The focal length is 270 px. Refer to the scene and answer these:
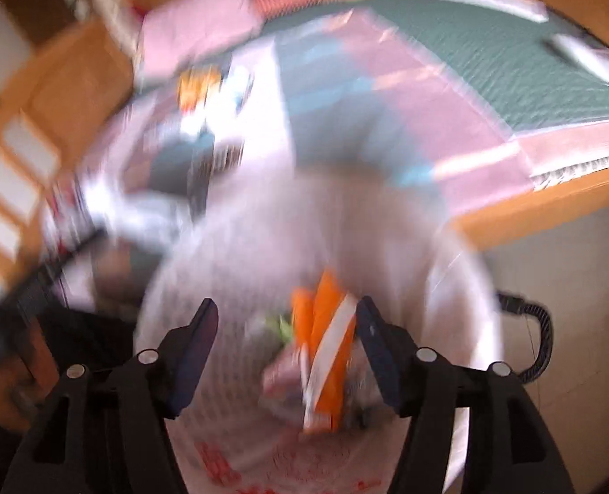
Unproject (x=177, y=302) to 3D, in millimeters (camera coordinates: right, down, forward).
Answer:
(-123, 56, 244)

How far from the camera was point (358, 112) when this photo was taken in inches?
13.83

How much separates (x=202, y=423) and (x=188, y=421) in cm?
1.4

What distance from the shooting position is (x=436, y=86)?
0.33m

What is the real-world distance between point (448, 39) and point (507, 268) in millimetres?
496

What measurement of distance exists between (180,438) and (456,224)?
0.34 m

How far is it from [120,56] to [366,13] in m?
1.07

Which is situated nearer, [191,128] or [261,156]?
[261,156]

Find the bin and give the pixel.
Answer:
[466,300]

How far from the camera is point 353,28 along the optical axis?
1.699 feet

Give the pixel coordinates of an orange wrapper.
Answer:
[324, 354]

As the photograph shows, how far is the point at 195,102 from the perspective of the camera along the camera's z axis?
47.5 centimetres

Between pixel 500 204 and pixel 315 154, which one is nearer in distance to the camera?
pixel 500 204

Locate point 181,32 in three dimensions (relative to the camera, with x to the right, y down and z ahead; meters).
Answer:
(-0.472, -0.837, 0.735)

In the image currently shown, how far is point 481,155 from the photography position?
26.2cm

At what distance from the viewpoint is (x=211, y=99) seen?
17.57 inches

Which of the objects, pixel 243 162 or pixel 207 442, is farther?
pixel 243 162

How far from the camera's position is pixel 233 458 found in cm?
18.5

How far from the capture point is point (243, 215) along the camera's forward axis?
9.57 inches
